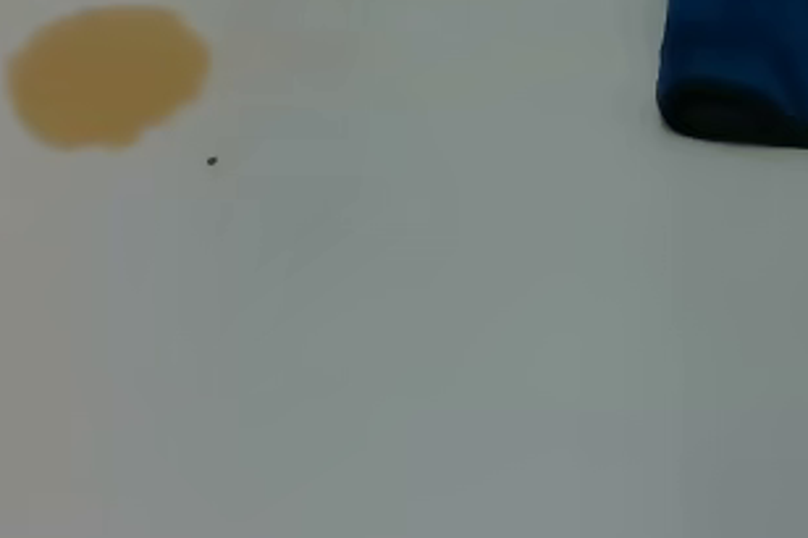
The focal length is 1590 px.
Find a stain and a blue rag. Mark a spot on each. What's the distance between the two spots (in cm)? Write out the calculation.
Stain: pixel (106, 74), depth ~ 62.0 cm
Blue rag: pixel (804, 30), depth ~ 61.2 cm
Difference across the image ~ 26.9 cm
Depth difference = 62.0 - 61.2 = 0.8 cm
Distance = sqrt(difference across the image**2 + depth difference**2) = sqrt(26.9**2 + 0.8**2) = 26.9 cm
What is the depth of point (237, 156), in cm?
60.0
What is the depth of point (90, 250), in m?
0.58
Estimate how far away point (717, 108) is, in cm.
59.7
